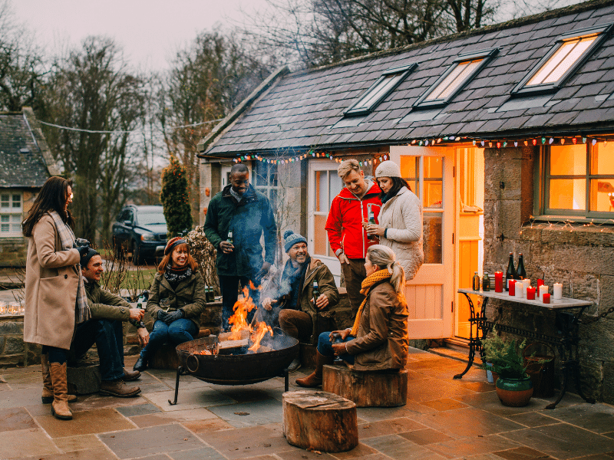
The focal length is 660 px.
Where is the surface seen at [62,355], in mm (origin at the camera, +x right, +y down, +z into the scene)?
(-2054, 1054, 5492)

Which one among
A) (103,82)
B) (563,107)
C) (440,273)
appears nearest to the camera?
(563,107)

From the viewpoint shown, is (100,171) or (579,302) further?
(100,171)

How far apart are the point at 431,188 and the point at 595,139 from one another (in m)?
2.14

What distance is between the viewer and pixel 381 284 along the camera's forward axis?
5.44 meters

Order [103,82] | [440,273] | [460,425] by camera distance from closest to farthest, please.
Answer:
1. [460,425]
2. [440,273]
3. [103,82]

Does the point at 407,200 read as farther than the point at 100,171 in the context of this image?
No

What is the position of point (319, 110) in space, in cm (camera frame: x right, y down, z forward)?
(20, -189, 1044)

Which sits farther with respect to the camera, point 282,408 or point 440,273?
point 440,273

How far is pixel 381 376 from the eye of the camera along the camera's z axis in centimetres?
567

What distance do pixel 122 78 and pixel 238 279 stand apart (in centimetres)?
2175

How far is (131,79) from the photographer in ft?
87.8

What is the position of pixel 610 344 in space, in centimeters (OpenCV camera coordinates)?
(264, 100, 587)

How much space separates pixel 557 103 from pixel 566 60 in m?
0.93

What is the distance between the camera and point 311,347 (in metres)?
6.99

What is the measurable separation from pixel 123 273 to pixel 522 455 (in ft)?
21.2

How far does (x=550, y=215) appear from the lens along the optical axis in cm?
664

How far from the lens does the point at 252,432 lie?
16.5 ft

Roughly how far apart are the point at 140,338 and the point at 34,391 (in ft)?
3.50

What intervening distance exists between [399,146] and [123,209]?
1582cm

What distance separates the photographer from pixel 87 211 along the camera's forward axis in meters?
25.6

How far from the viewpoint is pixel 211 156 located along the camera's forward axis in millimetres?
11864

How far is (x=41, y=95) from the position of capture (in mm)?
25927
